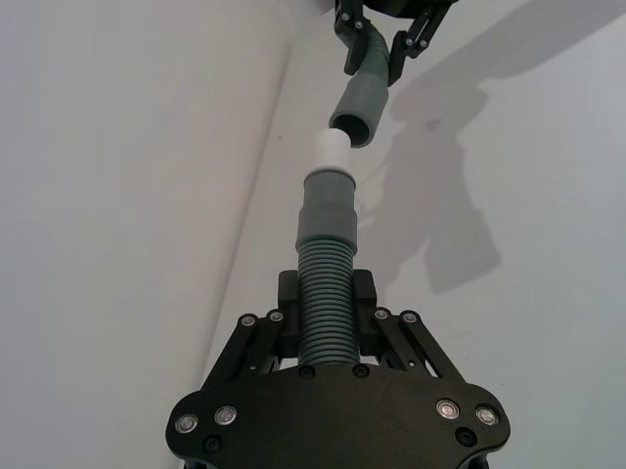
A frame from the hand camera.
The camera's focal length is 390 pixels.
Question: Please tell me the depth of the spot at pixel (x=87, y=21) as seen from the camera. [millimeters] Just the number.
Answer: 399

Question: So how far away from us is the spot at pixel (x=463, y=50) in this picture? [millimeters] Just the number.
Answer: 485

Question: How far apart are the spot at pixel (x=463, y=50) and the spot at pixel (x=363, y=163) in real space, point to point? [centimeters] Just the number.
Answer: 20.2

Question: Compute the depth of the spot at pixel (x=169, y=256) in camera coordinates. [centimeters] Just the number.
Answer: 44.4

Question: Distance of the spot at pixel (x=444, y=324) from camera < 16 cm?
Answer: Nope

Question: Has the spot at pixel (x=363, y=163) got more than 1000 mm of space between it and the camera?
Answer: Nope

